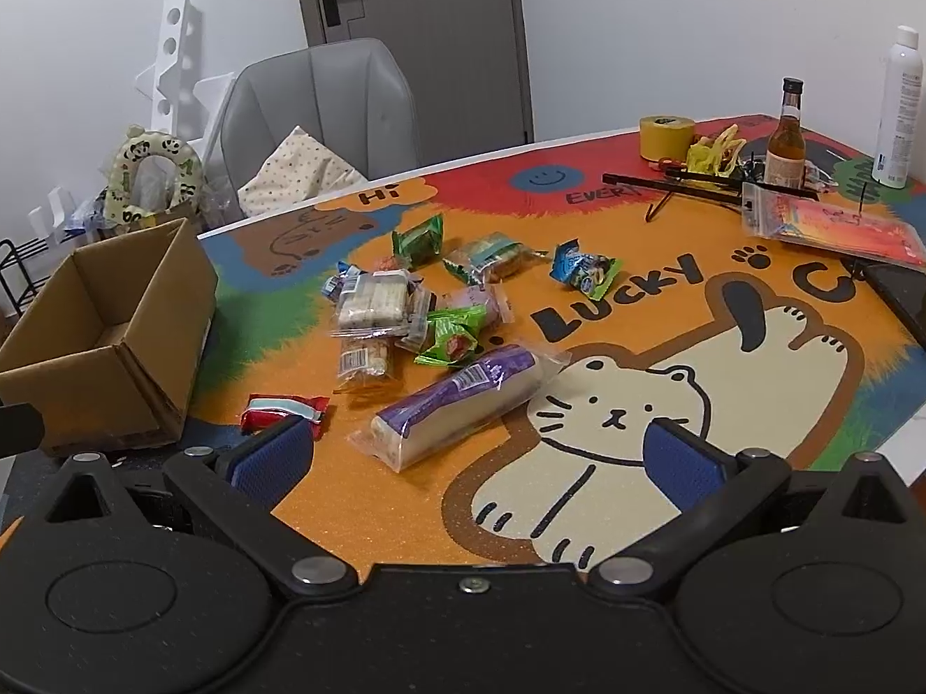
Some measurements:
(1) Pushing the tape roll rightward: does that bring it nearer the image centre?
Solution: no
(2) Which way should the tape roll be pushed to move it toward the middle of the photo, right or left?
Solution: left
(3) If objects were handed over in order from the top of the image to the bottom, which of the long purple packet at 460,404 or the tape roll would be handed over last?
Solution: the long purple packet
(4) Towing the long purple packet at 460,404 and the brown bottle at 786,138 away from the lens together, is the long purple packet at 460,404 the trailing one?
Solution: yes
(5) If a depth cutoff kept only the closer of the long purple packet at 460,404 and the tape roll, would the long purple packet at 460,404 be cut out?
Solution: no
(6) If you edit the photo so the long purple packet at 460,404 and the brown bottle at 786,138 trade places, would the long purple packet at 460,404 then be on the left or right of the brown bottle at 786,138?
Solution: right
